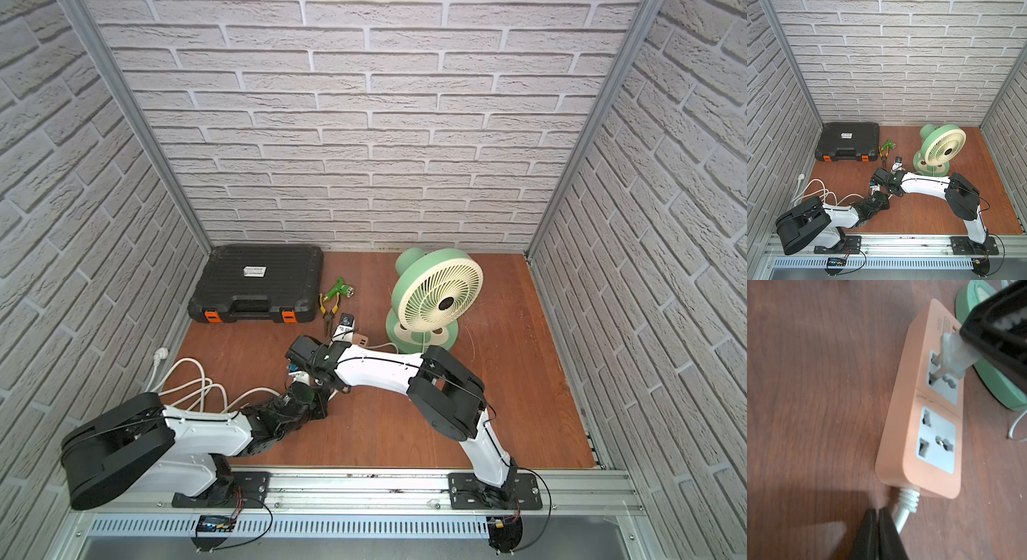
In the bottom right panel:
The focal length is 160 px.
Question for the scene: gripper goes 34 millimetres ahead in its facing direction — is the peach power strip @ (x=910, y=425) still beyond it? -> nope
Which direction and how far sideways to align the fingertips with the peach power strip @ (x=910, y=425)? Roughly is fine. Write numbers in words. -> eighteen millimetres to the right
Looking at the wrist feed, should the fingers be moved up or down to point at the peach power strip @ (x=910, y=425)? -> up
